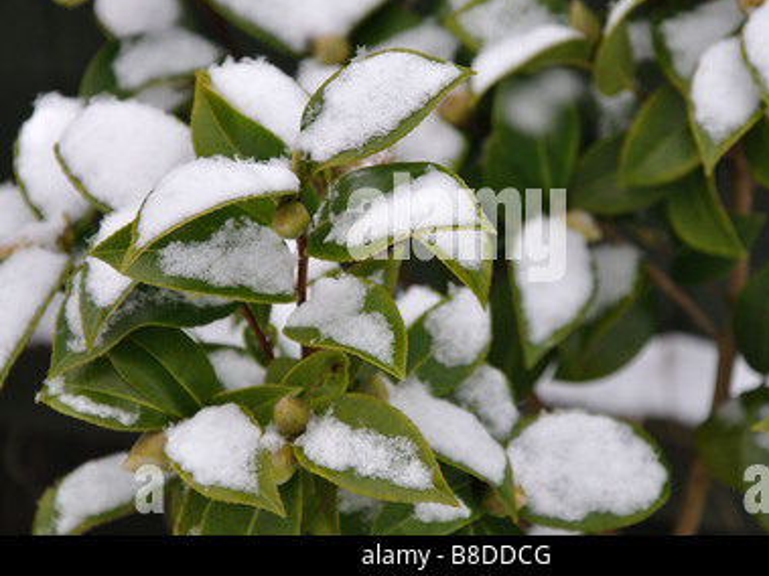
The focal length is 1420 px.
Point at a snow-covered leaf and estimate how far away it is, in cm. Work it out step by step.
Location: (370, 451)
Edges: (309, 420), (455, 499)
Size in pixels = √((455 − 309)² + (499 − 420)²) = 166 px
True size ≈ 6.5 cm
Depth = focal length × true size ÷ size in pixels = 1420 × 6.5 ÷ 166 = 55.6 cm
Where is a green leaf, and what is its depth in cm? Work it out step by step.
Location: (360, 98)
Edges: (299, 145), (453, 63)
Size in pixels = √((453 − 299)² + (145 − 63)²) = 174 px
True size ≈ 6.5 cm
Depth = focal length × true size ÷ size in pixels = 1420 × 6.5 ÷ 174 = 53.0 cm
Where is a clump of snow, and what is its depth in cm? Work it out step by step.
Location: (207, 191)
Edges: (138, 216), (287, 165)
Size in pixels = √((287 − 138)² + (216 − 165)²) = 157 px
True size ≈ 5.5 cm
Depth = focal length × true size ÷ size in pixels = 1420 × 5.5 ÷ 157 = 49.7 cm
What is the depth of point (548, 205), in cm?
72.4
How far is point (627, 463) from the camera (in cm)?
65.7
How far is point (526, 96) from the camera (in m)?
0.726
